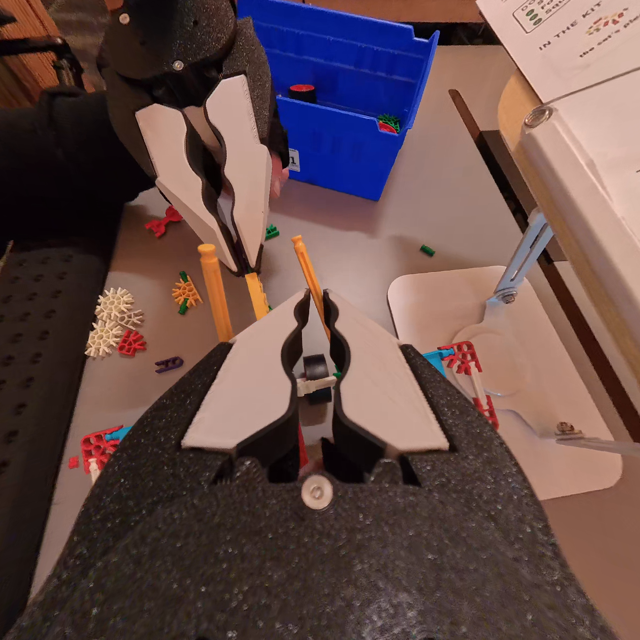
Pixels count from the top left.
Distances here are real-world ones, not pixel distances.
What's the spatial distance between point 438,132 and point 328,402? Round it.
45cm
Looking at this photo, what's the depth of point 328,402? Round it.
25cm
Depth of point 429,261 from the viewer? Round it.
32cm
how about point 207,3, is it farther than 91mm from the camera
yes
